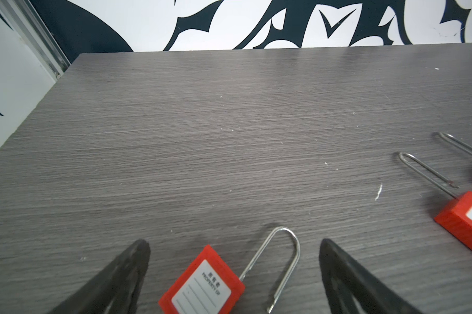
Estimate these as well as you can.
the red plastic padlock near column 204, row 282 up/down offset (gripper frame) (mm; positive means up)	-43
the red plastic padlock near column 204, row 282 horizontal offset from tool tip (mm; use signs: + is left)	+18
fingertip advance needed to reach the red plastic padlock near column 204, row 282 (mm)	8
